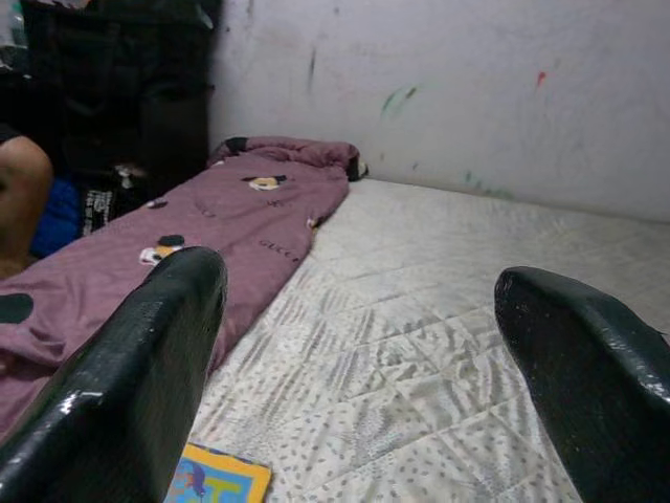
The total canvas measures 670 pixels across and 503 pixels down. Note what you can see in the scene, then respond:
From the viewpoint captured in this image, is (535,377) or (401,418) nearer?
(535,377)

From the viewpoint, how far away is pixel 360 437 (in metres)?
0.516

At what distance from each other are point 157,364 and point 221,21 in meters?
1.555

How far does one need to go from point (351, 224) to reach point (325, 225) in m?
0.069

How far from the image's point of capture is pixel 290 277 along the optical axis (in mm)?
836

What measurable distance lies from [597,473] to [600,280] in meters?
1.003

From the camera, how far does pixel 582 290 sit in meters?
0.076

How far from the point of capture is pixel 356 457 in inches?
19.31

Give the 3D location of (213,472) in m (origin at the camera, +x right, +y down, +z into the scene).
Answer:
(-0.130, 0.234, 0.450)

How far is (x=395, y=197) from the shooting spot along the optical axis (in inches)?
51.03

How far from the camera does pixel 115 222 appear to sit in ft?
3.140

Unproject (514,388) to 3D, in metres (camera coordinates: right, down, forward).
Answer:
(0.258, 0.196, 0.606)

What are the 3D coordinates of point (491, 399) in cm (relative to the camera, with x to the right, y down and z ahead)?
(21.6, 20.5, 58.5)

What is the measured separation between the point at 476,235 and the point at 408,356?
1.773 ft

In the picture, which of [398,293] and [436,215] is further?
[436,215]

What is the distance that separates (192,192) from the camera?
113.4cm

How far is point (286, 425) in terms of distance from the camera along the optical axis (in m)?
0.524

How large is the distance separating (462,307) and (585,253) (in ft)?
1.553

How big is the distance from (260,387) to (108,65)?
96.8 cm

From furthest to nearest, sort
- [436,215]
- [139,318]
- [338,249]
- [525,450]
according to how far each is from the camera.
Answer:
[436,215] > [338,249] > [525,450] > [139,318]

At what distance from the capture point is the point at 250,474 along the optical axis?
1.487ft

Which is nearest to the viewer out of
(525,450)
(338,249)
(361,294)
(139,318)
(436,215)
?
(139,318)
